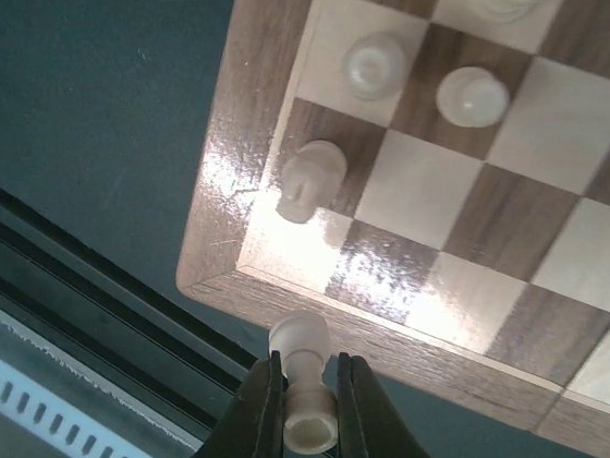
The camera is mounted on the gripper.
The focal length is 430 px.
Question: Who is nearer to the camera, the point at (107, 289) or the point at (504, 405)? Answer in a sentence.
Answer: That would be the point at (504, 405).

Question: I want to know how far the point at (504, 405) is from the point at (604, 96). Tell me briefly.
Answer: 10.6 centimetres or so.

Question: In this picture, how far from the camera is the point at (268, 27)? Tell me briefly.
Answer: Looks like 12.5 centimetres.

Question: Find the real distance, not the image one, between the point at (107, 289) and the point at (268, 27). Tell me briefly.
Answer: approx 14.1 centimetres

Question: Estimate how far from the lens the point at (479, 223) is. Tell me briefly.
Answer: Close to 13.3 centimetres.

